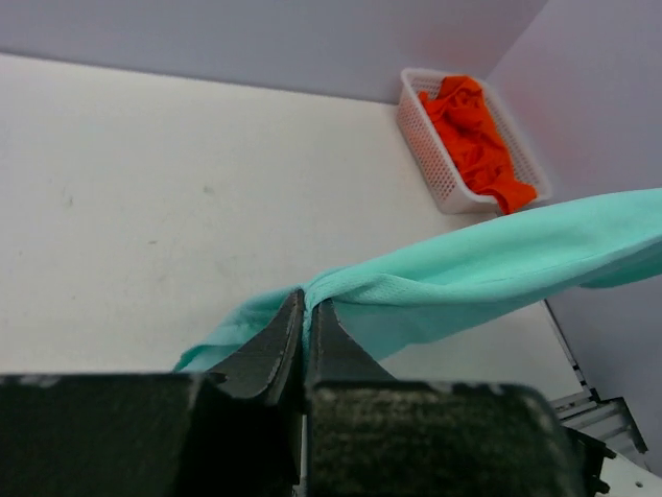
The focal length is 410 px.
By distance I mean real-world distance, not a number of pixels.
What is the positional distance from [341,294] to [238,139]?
64.8 cm

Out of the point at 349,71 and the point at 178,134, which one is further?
the point at 349,71

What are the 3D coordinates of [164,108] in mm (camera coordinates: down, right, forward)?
(-243, -288, 706)

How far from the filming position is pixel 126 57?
0.696 m

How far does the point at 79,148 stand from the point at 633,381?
1.021 metres

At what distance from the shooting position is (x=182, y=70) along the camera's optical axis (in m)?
0.746

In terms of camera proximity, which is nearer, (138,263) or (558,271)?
(558,271)

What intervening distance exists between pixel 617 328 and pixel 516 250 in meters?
0.765

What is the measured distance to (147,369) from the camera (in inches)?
19.57

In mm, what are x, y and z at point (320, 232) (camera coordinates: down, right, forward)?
(-27, -19, 701)

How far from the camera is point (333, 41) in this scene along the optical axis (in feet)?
2.543

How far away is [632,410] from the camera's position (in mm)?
752

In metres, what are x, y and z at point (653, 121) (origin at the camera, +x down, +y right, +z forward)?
(-0.216, 0.548, 0.698)

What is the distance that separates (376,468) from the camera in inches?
1.13

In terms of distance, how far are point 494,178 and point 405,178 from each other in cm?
18.6

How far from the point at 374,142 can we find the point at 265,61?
0.884ft

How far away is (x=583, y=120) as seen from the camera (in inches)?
31.56

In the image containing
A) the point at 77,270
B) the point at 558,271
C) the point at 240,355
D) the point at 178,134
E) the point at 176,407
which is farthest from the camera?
the point at 178,134

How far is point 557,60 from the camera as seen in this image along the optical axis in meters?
0.836

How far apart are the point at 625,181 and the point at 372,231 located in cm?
46.9

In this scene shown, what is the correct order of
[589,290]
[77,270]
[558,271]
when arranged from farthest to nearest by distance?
1. [589,290]
2. [77,270]
3. [558,271]

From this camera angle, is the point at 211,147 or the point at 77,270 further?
the point at 211,147

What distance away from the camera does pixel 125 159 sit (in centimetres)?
62.8
